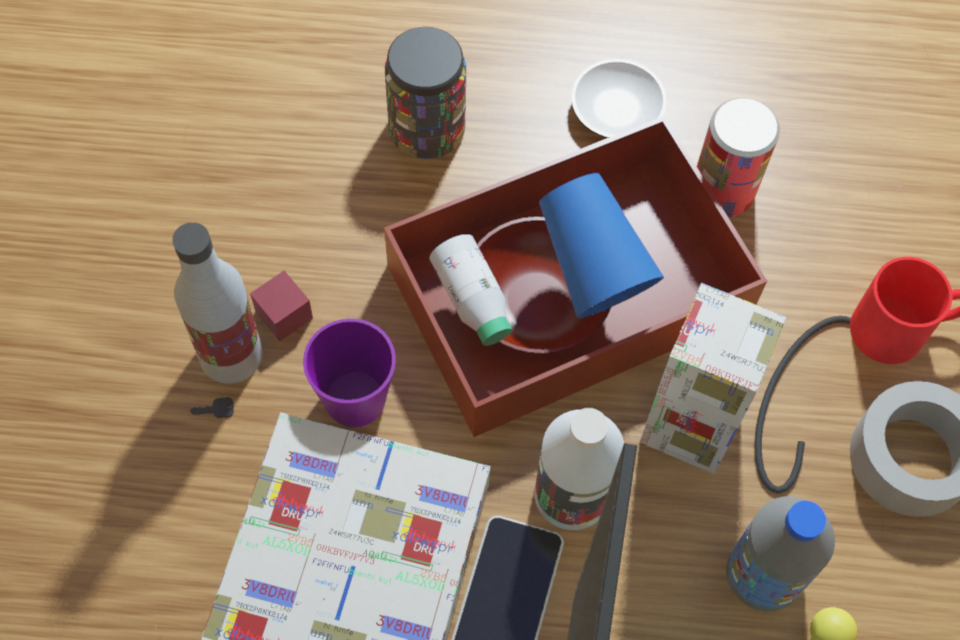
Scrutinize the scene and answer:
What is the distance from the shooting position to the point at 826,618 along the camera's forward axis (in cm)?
120.5

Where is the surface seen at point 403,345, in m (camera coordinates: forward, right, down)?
(1.346, -0.073, 0.024)

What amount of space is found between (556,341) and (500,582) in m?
0.238

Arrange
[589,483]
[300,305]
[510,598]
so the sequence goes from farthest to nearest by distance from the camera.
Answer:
1. [300,305]
2. [510,598]
3. [589,483]

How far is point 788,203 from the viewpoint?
1.422 metres

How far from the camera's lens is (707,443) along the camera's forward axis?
1.243 metres

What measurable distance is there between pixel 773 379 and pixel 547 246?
0.828 feet

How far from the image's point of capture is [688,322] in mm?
1142

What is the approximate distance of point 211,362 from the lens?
4.212 feet

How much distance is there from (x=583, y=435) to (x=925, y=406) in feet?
1.205

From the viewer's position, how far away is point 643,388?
1332 millimetres

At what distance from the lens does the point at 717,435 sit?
1.220 meters

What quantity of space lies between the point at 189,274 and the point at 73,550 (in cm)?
29.0

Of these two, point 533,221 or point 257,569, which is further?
point 533,221

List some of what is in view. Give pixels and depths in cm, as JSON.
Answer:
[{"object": "bottle", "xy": [214, 308], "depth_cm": 119.2}]

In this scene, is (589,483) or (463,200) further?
(463,200)

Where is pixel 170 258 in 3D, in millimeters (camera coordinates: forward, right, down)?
(1381, -305, -61)

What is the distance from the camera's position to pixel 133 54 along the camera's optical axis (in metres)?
1.483
